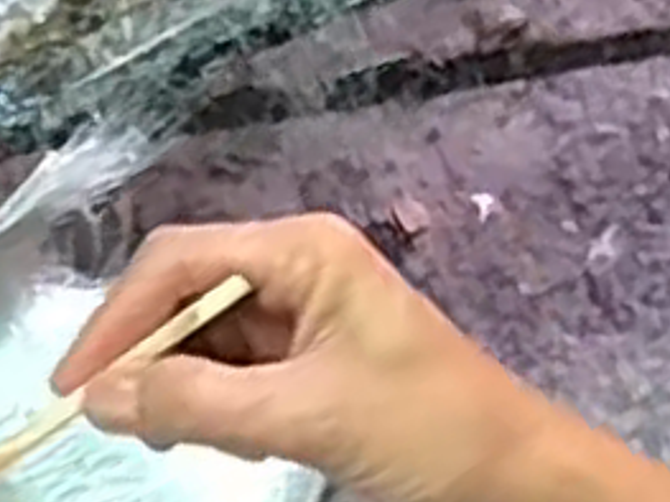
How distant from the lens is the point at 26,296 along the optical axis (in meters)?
0.57

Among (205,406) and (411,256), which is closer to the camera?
(205,406)

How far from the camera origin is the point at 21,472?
1.858 ft

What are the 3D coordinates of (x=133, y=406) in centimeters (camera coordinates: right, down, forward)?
(-5.1, 3.9, 40.2)

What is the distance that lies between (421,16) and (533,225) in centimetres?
26.8

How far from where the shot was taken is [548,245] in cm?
156.6

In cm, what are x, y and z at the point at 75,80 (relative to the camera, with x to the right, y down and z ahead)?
(-13.2, -8.7, 80.2)

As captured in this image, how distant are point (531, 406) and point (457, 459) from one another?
0.094 ft

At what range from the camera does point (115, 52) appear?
0.81 metres

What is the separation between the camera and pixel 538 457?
0.41 m

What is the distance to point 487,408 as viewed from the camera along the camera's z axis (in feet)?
1.34

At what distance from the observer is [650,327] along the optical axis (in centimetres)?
155.1

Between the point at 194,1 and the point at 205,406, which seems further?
the point at 194,1

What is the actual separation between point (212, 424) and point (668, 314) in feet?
3.98

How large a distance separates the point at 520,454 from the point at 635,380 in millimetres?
1152

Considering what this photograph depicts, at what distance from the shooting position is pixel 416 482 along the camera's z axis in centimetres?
40.3

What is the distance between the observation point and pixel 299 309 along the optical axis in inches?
16.36

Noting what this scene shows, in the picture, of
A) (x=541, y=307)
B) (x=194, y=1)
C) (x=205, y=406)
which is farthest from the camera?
(x=541, y=307)

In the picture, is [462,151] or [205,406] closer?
[205,406]

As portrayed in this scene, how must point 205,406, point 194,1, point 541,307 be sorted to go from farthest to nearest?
1. point 541,307
2. point 194,1
3. point 205,406

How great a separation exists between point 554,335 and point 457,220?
0.14 meters

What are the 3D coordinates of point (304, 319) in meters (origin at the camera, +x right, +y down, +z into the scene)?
(-0.008, 0.018, 0.412)

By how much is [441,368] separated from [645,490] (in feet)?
0.20
